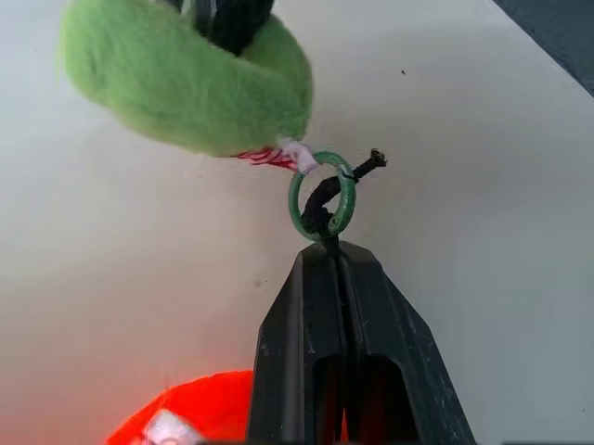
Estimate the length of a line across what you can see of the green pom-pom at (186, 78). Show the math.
Real span ≈ 5.5 cm
Edge pixels: (65, 62), (311, 95)
Span in pixels = √((311 - 65)² + (95 - 62)²) = 248 px
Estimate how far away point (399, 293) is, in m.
0.073
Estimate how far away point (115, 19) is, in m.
0.073
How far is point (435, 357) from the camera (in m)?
0.062
